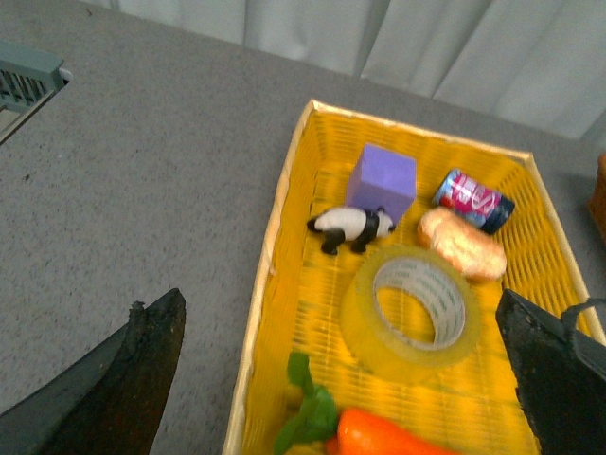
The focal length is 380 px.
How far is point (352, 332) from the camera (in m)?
0.318
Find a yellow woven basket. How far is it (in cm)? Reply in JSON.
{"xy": [466, 409], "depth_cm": 32.1}
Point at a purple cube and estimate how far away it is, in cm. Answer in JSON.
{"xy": [383, 175], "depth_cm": 38.1}
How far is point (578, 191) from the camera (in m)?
0.555
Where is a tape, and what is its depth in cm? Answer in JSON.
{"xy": [415, 270], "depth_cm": 35.2}
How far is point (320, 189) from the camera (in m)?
0.443
